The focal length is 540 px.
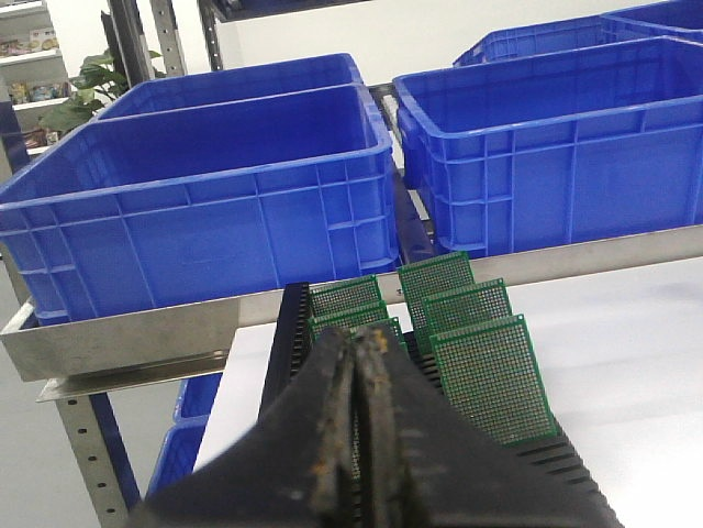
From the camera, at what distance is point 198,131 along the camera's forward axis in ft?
2.68

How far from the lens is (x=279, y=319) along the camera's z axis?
1.385 feet

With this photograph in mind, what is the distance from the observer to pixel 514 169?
0.56 m

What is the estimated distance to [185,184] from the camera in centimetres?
53.5

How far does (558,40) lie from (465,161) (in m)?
1.41

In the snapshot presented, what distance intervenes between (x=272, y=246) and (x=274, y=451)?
0.52m

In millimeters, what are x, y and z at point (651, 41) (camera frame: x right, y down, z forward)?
(441, -295, 804)

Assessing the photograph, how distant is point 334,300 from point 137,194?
233 millimetres

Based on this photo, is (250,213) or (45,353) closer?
(250,213)

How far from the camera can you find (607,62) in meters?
0.81

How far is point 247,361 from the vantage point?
545 millimetres

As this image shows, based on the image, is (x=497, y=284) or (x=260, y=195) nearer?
(x=497, y=284)

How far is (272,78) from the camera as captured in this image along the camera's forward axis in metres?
1.06

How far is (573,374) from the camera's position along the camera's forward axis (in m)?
0.46

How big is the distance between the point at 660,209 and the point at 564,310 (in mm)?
164

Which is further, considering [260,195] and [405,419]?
[260,195]

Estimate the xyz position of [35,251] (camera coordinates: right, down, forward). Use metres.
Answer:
(-0.322, 0.009, 0.556)

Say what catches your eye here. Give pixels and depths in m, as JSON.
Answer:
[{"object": "circuit boards", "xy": [489, 374], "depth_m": 0.335}, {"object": "rack", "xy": [291, 331], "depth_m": 0.403}]
